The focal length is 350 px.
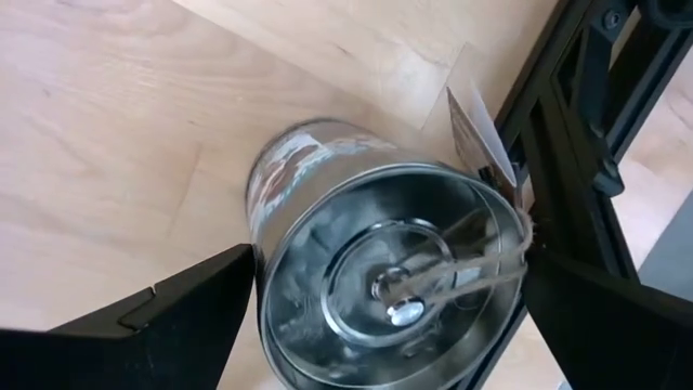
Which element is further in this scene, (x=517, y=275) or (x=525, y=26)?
(x=525, y=26)

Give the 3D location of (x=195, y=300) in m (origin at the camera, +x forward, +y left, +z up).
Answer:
(0.074, 0.032, -0.022)

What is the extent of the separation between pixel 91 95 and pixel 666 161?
33.0 cm

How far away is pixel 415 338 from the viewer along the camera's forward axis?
108mm

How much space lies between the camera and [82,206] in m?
0.151

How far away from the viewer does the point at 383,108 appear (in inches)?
6.92

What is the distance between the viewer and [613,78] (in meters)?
0.196

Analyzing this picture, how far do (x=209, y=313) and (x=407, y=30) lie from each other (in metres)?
0.150

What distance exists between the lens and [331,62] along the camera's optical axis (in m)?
0.162

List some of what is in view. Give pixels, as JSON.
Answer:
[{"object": "black frame rail", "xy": [563, 141]}]

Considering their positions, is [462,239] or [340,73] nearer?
[462,239]

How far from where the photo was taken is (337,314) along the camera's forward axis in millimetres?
99

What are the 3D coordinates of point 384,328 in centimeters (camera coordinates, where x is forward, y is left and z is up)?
(10.3, -1.1, -3.9)

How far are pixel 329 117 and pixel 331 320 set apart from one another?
0.334 ft

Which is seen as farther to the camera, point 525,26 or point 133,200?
point 525,26

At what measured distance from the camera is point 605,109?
0.196 metres

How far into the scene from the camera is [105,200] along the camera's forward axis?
6.03 inches

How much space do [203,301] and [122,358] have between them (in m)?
0.023
